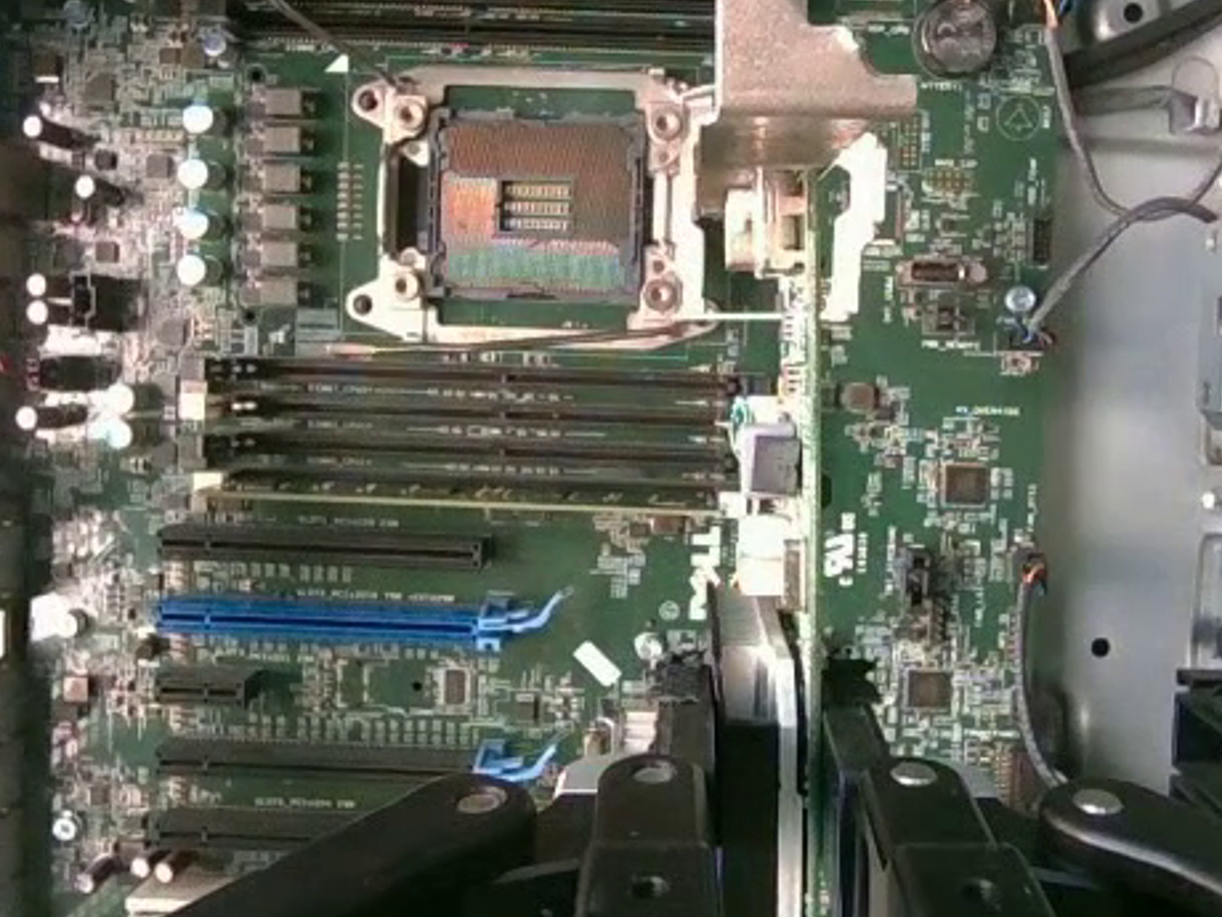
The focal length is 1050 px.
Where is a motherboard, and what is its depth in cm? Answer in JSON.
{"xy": [535, 269], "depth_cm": 28.7}
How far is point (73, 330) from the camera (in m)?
0.29
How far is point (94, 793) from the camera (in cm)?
29.6
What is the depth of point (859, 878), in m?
0.11
